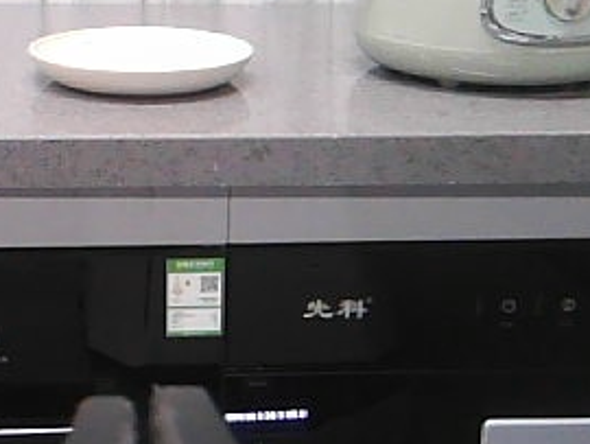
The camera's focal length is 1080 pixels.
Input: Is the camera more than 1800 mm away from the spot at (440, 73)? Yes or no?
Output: No.
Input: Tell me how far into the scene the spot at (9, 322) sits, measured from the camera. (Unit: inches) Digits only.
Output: 32.0
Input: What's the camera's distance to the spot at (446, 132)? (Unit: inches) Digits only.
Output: 32.1
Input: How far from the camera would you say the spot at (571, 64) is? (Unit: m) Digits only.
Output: 0.911
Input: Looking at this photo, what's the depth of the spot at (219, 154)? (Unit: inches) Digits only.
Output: 31.0
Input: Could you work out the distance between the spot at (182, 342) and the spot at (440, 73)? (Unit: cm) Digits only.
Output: 31.3
